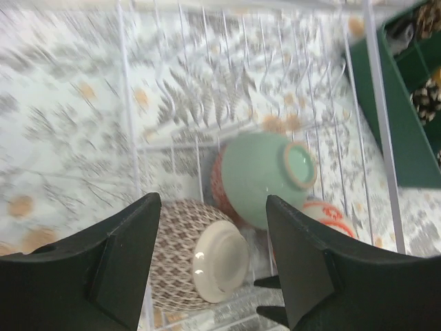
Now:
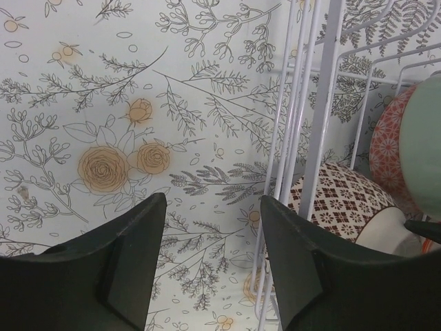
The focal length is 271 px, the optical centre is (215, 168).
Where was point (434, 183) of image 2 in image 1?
[249, 205]
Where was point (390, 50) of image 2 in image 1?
[211, 121]
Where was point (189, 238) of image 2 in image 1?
hidden
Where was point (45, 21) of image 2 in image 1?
out of view
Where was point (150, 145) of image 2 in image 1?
[37, 232]
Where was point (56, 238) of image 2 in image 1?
out of view
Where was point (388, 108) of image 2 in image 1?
[215, 162]
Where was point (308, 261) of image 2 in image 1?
on the gripper
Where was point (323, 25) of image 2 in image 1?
[159, 114]
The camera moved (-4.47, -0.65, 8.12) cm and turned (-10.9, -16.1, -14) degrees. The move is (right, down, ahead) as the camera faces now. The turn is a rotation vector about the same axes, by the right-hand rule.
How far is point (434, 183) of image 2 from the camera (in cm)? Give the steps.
In image 1: (249, 205)
Lens distortion: small
Without the rotation = (249, 205) rotated by (10.9, 16.1, 14) degrees = (325, 172)
Shift in x = 325 - 434 = -109 px
Pixels from centre = 325 - 215 = 110 px
Depth = (focal length × move right - pixels from centre × move ahead) / shift = (271 × (-4.47) - 110 × 8.12) / (-109) = (-1211.37 - 893.2) / (-109) = -2104.57 / (-109) = 19.3 cm
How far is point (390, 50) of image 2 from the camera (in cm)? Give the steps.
In image 1: (211, 121)
Lens distortion: small
Without the rotation = (211, 121) rotated by (10.9, 16.1, 14) degrees = (310, 73)
Shift in x = 310 - 390 = -80 px
Pixels from centre = 310 - 215 = 95 px
Depth = (focal length × move right - pixels from centre × move ahead) / shift = (271 × (-4.47) - 95 × 8.12) / (-80) = (-1211.37 - 771.4) / (-80) = -1982.77 / (-80) = 24.8 cm
